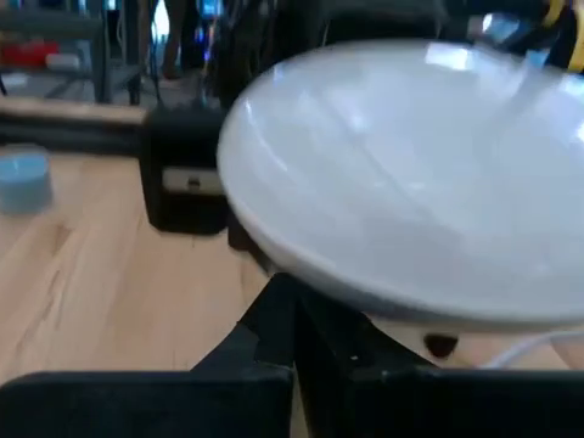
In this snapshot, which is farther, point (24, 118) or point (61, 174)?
point (24, 118)

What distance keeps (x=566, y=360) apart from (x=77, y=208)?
0.41 meters

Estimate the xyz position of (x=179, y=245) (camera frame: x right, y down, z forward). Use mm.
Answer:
(-95, 22, 326)

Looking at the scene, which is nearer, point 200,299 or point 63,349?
point 63,349

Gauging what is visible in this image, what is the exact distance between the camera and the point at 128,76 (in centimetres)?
175.6

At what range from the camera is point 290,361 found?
2.39 inches

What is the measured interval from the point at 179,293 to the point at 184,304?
12 mm

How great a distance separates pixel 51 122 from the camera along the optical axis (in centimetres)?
45.2

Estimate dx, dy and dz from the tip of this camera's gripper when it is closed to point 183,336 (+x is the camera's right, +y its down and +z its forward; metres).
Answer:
(-0.071, 0.055, 0.136)

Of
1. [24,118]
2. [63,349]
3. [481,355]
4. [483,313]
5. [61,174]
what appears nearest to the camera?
[483,313]

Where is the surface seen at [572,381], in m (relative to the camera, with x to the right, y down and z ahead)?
(0.025, 0.015, 0.037)

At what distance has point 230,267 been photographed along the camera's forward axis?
0.31m

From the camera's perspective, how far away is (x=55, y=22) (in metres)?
1.55

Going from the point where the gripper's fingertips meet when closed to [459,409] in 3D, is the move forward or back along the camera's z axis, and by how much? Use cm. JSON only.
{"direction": "back", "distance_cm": 7.3}

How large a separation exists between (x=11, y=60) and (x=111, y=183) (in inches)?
74.94

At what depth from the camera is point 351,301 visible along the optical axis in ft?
0.26

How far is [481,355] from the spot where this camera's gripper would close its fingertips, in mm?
223

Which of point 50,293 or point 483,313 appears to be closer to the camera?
point 483,313

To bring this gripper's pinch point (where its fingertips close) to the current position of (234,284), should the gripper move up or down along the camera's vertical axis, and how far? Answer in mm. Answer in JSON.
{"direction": "down", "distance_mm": 29}

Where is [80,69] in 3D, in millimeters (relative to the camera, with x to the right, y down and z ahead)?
(-999, -706, 1787)

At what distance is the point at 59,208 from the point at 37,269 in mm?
87

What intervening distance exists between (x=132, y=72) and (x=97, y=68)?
24.4 centimetres

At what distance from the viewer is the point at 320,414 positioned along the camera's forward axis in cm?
7.5

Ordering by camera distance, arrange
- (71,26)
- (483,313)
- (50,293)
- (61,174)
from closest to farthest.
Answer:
(483,313), (50,293), (61,174), (71,26)

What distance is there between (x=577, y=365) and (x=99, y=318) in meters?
0.33

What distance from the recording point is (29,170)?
0.32m

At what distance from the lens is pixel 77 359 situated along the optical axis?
218 mm
